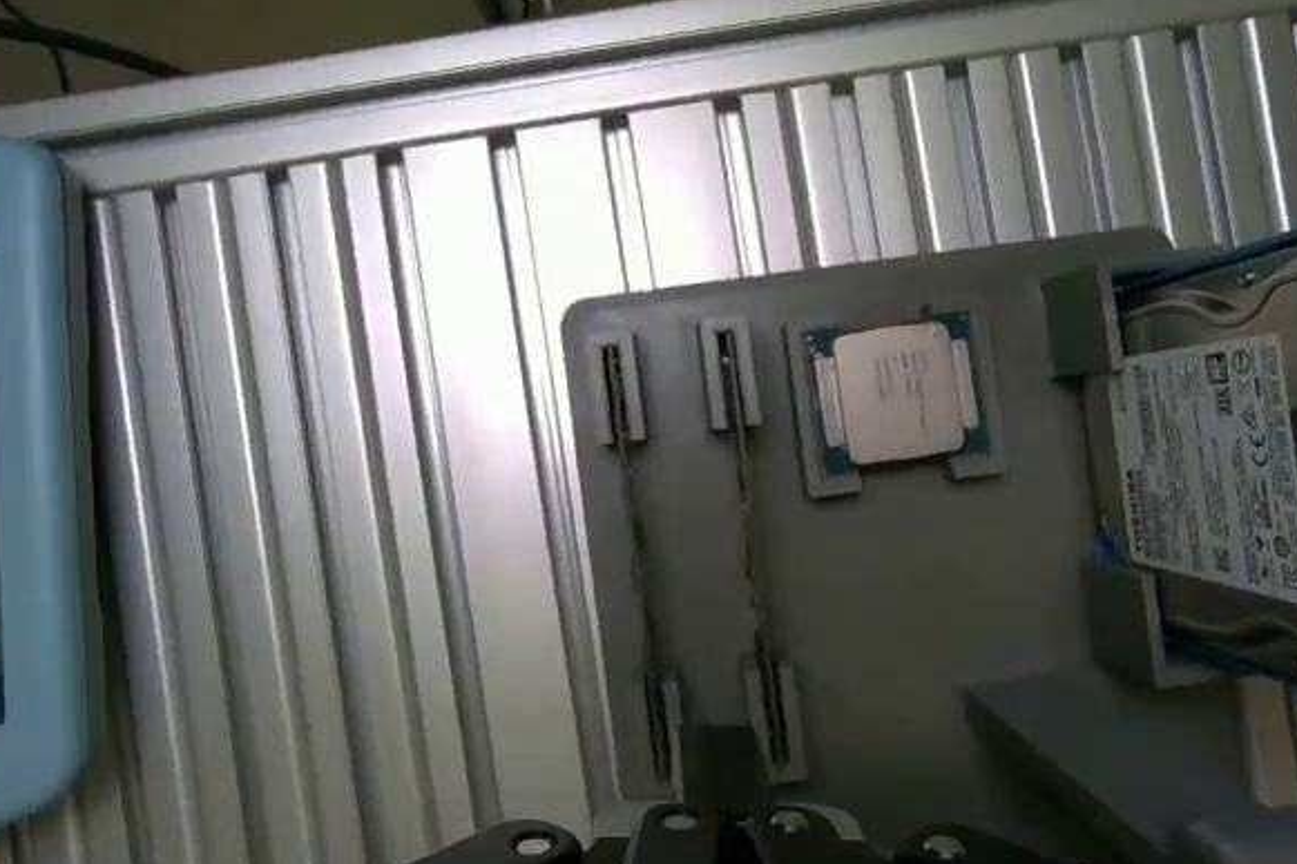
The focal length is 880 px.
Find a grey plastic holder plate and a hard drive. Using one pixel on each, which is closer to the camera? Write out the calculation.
Grey plastic holder plate: pixel (918, 588), depth: about 29.1 cm
Hard drive: pixel (1224, 434), depth: about 21.6 cm
Comparison: 21.6 < 29.1
Closer to the camera: hard drive
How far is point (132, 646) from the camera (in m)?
0.300
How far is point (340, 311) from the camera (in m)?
0.302
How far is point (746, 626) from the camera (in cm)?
29.1
